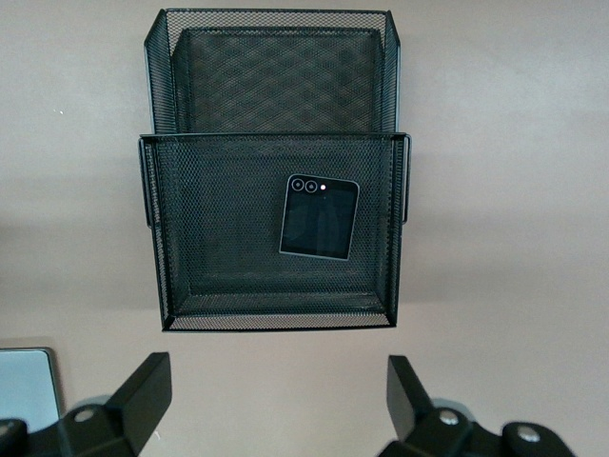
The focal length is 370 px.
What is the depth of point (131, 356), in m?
0.55
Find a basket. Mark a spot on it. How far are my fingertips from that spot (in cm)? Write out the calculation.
Where the fingertips would meet: at (282, 364), depth ≈ 16.4 cm
Basket: at (214, 186), depth ≈ 49.3 cm
Ahead = object depth - fingertip depth = 49.3 - 16.4 = 32.9 cm
Right of the fingertips ≈ -11.3 cm
Down from the fingertips ≈ -11.8 cm
Total distance = sqrt(ahead^2 + right^2 + down^2) = sqrt(32.9^2 + (-11.3)^2 + (-11.8)^2) = 36.7 cm
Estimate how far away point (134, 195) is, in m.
0.50
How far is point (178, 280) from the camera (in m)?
0.42
